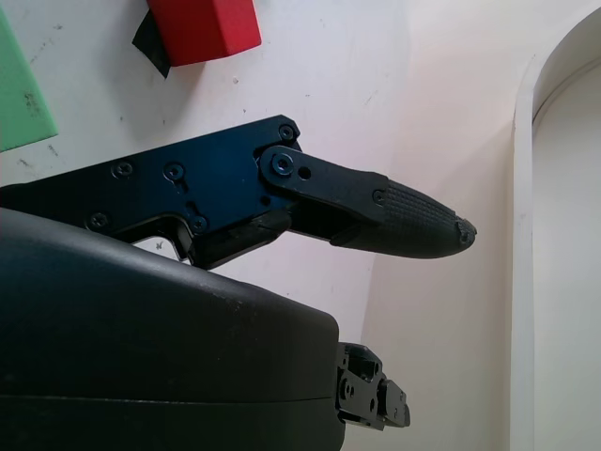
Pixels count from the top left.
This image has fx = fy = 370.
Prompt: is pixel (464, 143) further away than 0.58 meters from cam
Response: yes

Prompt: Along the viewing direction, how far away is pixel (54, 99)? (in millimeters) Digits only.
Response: 183

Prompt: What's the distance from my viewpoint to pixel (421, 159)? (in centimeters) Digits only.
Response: 81.8

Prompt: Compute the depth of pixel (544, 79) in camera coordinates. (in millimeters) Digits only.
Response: 819

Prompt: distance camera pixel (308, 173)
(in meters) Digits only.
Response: 0.093

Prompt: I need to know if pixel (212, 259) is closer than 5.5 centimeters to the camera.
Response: no

